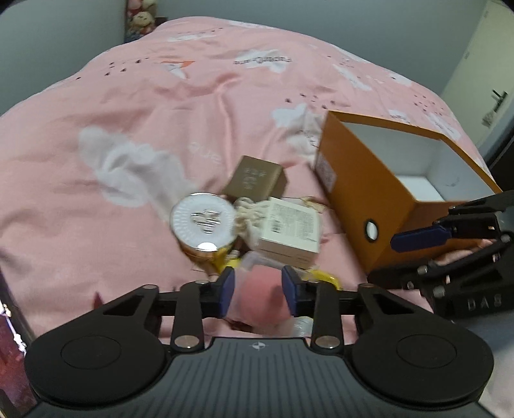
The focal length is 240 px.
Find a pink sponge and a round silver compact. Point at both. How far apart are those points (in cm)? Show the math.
Pink sponge: at (263, 305), depth ≈ 17.0 cm
Round silver compact: at (202, 218), depth ≈ 25.2 cm
Gap in the image plane ≈ 9.0 cm
Depth gap = 25.2 − 17.0 = 8.2 cm
Straight-line distance = √(gap in the image plane² + depth gap²) = √(9.0² + 8.2²) = 12.2 cm
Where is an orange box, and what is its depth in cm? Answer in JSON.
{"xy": [389, 177], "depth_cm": 21.3}
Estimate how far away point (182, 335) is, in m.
0.064
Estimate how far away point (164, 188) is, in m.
0.259
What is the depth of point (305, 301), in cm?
10.1
